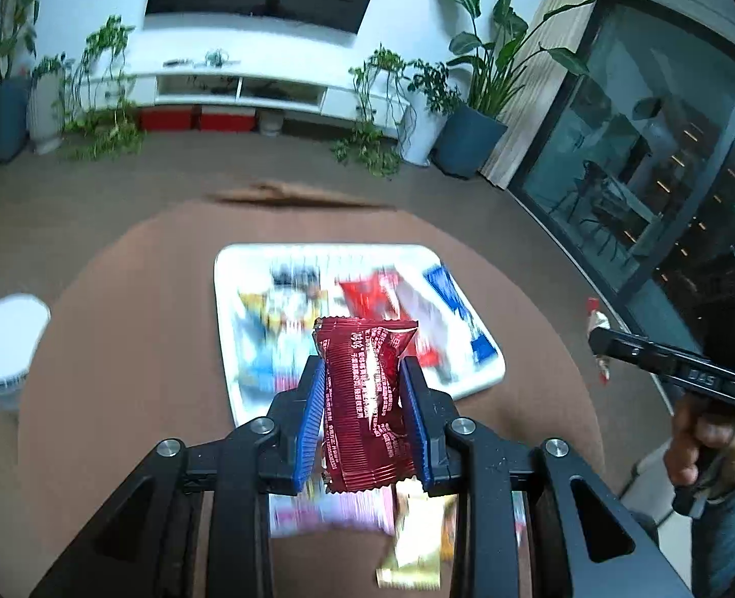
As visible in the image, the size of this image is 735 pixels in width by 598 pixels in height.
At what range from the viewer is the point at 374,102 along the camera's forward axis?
1616 millimetres

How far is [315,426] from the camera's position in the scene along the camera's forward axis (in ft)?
0.309

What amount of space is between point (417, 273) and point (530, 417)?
0.769 ft

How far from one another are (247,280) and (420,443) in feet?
0.854

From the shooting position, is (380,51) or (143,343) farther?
(380,51)

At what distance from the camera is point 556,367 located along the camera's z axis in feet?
1.323

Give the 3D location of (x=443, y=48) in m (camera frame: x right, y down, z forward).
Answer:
(0.536, -1.730, 1.610)

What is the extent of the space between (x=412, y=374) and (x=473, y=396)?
0.829ft

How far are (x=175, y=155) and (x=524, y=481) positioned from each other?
1.746m

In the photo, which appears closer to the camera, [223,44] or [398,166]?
[223,44]

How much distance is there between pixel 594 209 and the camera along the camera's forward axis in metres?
2.096

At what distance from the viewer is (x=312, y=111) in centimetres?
158.1

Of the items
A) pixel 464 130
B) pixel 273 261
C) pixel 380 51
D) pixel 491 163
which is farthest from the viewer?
pixel 491 163

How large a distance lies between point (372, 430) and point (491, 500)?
65 mm

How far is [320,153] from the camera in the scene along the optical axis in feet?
5.553

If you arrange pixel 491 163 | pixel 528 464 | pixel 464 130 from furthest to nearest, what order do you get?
pixel 491 163
pixel 464 130
pixel 528 464

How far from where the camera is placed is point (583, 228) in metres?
2.203

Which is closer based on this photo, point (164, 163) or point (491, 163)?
point (164, 163)

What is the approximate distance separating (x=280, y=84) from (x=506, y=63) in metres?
1.536

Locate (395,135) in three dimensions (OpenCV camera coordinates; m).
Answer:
(0.202, -1.156, 1.995)

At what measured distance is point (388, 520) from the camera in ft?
0.649

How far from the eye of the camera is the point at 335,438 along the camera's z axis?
11.1cm

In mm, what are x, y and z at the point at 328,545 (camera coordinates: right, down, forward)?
(-30, 192, 185)
